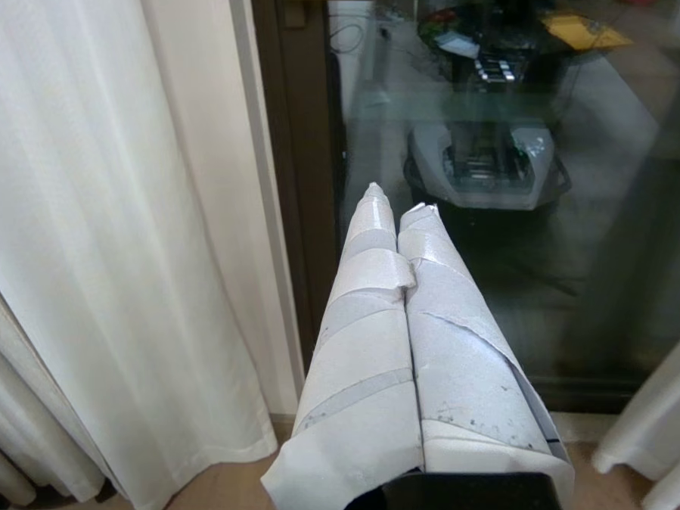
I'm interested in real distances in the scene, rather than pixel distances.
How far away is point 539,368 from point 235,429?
2.495 ft

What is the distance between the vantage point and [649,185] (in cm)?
85.1

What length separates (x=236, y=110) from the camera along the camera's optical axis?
71.2cm

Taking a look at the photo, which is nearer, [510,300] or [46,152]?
[46,152]

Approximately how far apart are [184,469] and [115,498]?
17.4 cm

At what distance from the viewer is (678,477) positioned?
104.9 cm

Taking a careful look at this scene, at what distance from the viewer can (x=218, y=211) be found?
0.83 meters

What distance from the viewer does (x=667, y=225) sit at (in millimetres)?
902

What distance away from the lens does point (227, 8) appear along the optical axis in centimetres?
62.2

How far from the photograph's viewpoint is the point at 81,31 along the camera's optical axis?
55.3 cm

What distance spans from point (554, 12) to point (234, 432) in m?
1.02

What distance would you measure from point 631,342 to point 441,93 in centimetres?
78.5

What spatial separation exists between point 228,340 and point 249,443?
0.37 meters

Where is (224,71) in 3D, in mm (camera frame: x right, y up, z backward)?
(-156, 250, -673)

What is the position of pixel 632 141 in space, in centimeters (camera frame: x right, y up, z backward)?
(49.0, 19.1, -80.2)

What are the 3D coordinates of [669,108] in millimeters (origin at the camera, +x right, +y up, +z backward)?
(524, 232, -758)

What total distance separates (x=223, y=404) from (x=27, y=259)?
51.7 centimetres

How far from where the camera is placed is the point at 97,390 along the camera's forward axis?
85.0 centimetres

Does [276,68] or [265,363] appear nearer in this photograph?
[276,68]

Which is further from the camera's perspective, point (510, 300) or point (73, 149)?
point (510, 300)

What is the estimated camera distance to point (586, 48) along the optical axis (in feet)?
2.34
